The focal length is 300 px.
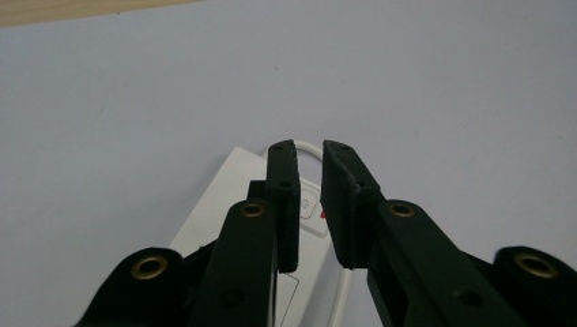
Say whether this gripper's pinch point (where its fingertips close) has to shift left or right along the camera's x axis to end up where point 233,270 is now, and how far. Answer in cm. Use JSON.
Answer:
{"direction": "left", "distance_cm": 2.0}

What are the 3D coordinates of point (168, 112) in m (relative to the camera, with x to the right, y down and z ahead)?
(-0.098, -0.042, 0.240)

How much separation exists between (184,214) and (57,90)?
0.496 feet

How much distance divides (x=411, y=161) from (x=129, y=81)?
0.25 metres

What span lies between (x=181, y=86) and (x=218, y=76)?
1.29 inches

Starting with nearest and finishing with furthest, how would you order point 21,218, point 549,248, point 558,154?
point 21,218, point 549,248, point 558,154

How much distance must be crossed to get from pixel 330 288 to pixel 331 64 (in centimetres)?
20.3

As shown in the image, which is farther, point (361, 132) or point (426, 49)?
point (426, 49)

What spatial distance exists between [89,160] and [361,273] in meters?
0.21

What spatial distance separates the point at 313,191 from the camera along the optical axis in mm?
195

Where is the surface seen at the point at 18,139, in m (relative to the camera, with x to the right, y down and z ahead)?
(-0.196, -0.017, 0.213)

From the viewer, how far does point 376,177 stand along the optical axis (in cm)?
23.4

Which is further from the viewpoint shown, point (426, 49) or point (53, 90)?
point (426, 49)

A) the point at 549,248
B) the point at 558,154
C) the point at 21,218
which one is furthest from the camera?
the point at 558,154

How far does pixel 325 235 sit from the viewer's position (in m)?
0.18

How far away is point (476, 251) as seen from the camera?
0.22m

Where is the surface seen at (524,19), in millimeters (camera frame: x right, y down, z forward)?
(299, -182, 371)

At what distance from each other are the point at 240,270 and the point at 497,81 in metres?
0.36

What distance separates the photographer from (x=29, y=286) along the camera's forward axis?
0.566 ft

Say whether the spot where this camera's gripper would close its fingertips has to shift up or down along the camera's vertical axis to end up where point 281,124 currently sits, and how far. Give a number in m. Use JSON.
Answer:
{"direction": "up", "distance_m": 0.035}

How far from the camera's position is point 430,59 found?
311 mm

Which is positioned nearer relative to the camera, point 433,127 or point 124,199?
point 124,199

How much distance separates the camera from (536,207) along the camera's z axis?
0.798ft

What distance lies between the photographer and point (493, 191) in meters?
0.24

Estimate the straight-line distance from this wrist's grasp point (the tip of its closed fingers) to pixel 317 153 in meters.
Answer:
0.12

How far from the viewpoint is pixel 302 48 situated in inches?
11.57

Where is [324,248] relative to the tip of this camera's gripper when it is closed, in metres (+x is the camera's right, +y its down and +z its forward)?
(0.012, 0.050, 0.069)
